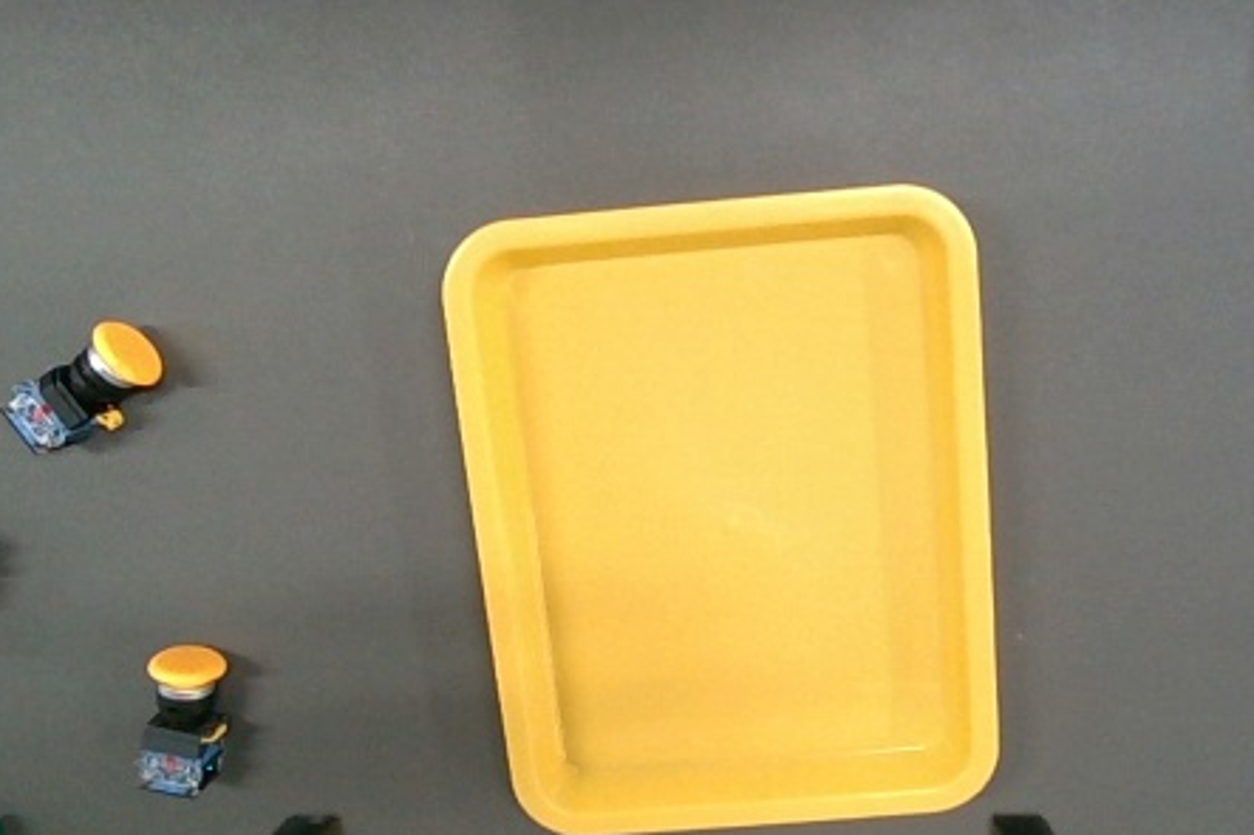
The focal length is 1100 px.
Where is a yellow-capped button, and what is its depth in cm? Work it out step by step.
Pixel: (128, 352)
Endpoints: (105, 323), (151, 385)
Span in the image = sqrt((151 - 105)**2 + (385 - 323)**2) = 77 px
Actual span ~ 3.8 cm
Depth = focal length * actual span / span in the image = 1100 * 3.8 / 77 = 54.3 cm
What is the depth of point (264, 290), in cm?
57.9
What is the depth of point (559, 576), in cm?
60.1
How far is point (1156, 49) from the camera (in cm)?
53.9
